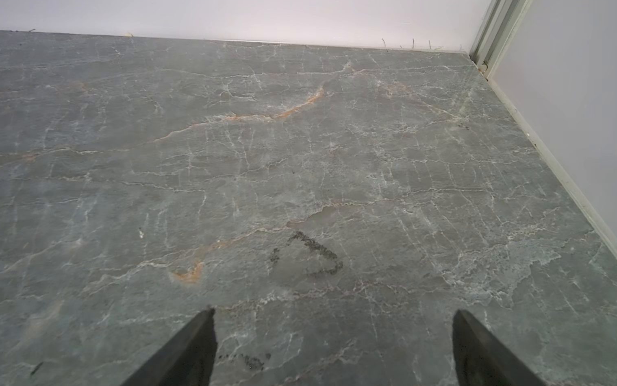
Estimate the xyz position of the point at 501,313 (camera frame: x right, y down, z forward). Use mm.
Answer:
(123, 72, 170)

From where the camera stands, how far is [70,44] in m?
0.352

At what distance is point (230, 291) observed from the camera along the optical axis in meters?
0.180

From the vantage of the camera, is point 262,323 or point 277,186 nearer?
point 262,323

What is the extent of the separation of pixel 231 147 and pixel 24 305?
0.155 metres

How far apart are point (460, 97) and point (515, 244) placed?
0.593 ft

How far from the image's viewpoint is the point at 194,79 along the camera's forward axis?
0.314 m

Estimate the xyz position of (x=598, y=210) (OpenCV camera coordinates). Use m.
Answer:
(0.290, 0.016, 0.251)

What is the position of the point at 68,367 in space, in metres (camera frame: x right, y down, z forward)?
(-0.122, 0.083, 0.159)

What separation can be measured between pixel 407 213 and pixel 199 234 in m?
0.155

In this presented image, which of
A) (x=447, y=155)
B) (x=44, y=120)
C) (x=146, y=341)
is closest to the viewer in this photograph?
(x=146, y=341)

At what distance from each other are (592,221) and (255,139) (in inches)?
11.67

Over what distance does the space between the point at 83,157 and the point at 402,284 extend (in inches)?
10.62

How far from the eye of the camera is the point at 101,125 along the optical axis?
0.267 metres

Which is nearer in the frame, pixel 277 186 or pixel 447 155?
pixel 277 186

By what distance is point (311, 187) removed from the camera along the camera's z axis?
0.743 ft

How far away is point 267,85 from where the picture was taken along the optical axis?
1.017ft

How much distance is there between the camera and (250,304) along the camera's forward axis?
0.575ft

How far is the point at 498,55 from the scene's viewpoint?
37.8cm

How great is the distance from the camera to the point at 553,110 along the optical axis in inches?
11.60

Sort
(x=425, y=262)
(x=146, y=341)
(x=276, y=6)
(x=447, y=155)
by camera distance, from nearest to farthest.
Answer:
(x=146, y=341) < (x=425, y=262) < (x=447, y=155) < (x=276, y=6)

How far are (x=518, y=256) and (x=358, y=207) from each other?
121mm

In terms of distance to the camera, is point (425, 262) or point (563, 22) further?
point (563, 22)
